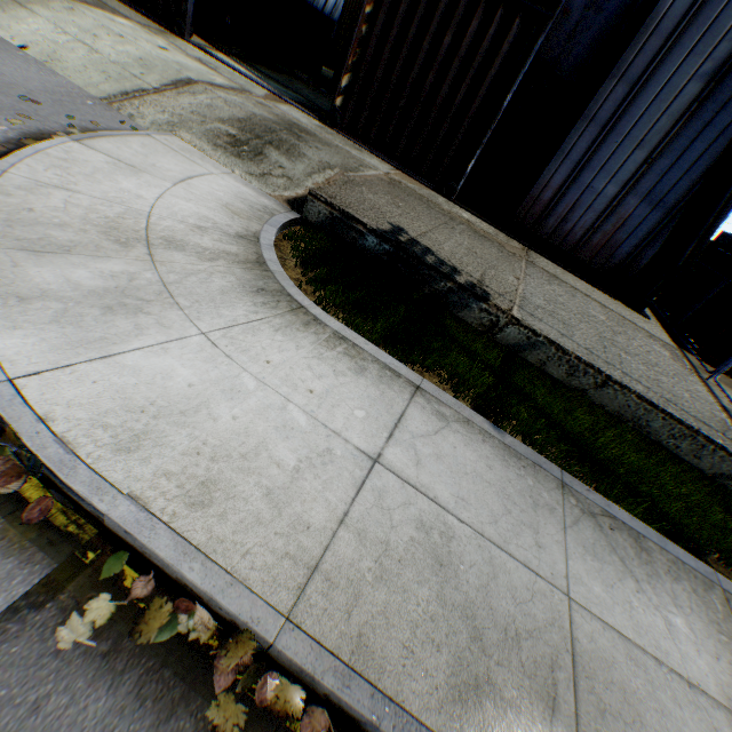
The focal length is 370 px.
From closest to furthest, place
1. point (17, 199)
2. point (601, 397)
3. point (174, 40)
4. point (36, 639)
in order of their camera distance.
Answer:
point (36, 639), point (17, 199), point (601, 397), point (174, 40)

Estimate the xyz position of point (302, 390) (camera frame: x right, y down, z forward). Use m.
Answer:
(-0.59, 0.23, 3.37)

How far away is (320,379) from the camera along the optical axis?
3.59m

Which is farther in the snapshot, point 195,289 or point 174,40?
point 174,40

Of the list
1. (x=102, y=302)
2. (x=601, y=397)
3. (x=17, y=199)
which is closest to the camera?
(x=102, y=302)

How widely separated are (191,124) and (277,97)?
5.35 meters

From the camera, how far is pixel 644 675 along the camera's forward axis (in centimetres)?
271

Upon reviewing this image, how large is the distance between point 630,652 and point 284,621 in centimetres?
271

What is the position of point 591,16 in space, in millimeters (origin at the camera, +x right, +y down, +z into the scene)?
(5126, -7928, 8305)

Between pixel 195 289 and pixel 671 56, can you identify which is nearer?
pixel 195 289

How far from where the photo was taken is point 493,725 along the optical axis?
6.82ft

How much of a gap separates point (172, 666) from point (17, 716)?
58 centimetres

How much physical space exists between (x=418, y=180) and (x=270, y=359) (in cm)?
955

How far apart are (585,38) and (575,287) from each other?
568cm

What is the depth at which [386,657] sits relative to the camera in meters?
2.10

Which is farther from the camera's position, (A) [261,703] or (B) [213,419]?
(B) [213,419]

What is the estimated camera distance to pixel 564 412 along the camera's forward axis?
209 inches

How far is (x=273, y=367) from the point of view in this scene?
344cm

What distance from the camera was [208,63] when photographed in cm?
1082

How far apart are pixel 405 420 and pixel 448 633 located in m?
1.77

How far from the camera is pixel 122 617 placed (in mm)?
1919

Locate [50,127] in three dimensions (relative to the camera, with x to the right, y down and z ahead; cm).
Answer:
(-469, -355, 545)

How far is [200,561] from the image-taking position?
2.07 m
